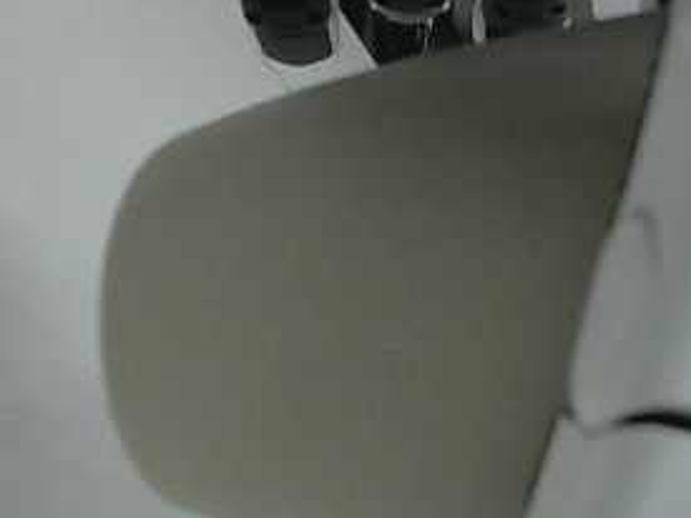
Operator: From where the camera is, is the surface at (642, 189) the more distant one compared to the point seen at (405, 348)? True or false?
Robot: false
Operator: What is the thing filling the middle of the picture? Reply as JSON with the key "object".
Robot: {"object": "smooth grey-beige rounded object"}
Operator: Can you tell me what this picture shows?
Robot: A close-up view of a large, smooth grey-beige rounded shape in front of a pale surface, with some dark parts along the top edge and a whitish part on the right.
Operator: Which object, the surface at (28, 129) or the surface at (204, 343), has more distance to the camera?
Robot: the surface at (28, 129)
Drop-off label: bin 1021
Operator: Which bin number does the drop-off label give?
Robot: Bin 1021
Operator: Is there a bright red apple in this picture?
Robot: No, there isn't.
